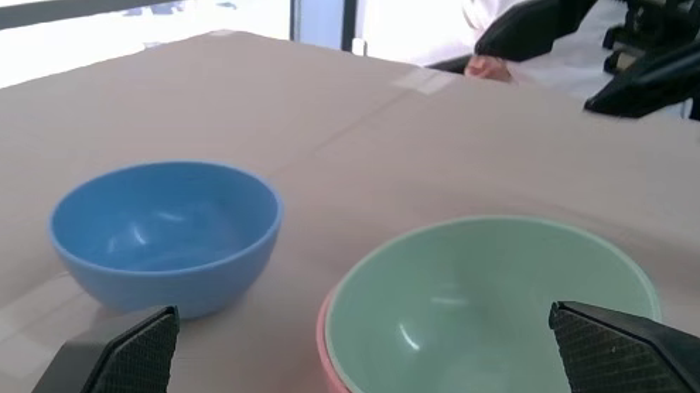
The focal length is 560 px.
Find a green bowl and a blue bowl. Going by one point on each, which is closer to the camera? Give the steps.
Green bowl: at (439, 338), depth ≈ 29.2 cm
Blue bowl: at (153, 235), depth ≈ 38.0 cm
Comparison: 29.2 < 38.0
Closer: green bowl
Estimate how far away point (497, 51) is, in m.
0.32
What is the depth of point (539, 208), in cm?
45.7
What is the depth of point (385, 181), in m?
0.49
